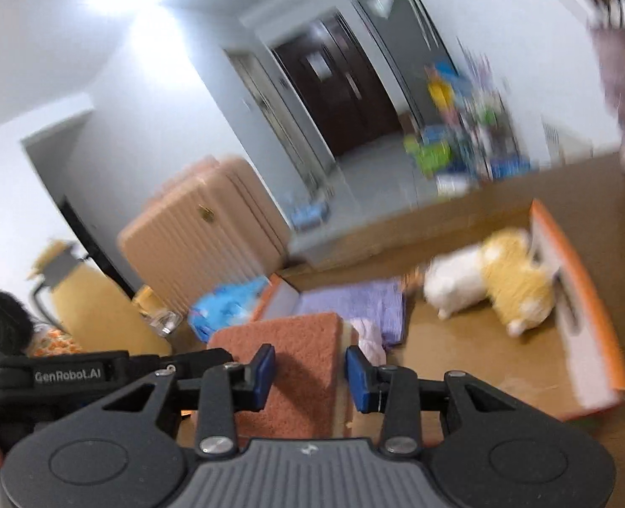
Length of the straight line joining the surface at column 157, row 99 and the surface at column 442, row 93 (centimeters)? About 252.7 centimeters apart.
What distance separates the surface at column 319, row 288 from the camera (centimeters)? It's 40.3 centimeters away.
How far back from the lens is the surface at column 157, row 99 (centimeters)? Depth: 248.9 centimeters.
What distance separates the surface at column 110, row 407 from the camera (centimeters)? About 6.3 centimeters from the camera.
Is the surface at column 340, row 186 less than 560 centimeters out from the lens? Yep.
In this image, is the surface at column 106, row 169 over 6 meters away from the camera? Nope.
